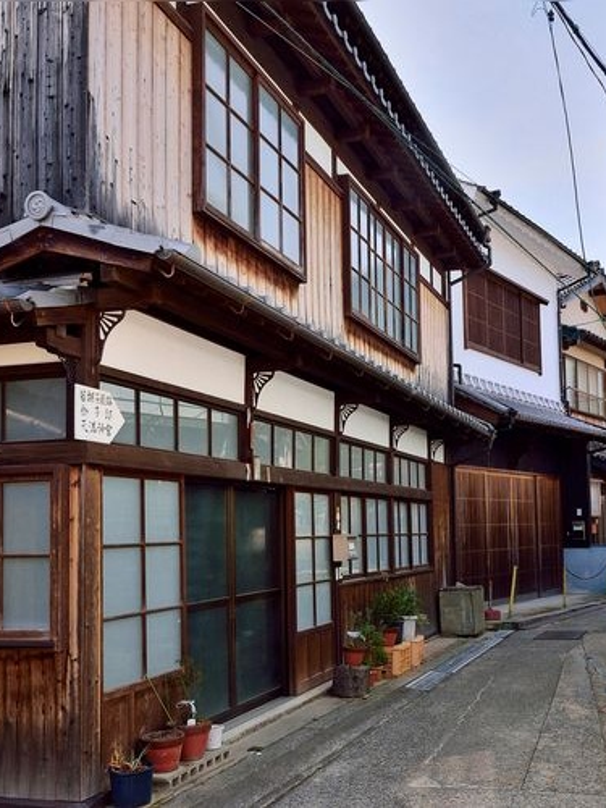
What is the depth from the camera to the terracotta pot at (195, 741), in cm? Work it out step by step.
Opposite edges: (196, 722), (194, 761)
Actual size across the line of sight: about 30.4 cm
Apparent size = sqrt((196 - 194)^2 + (761 - 722)^2) = 39 px
Focal length: about 970 px
Depth = focal length * actual size / apparent size = 970 * 30.4 / 39 = 756.1 cm
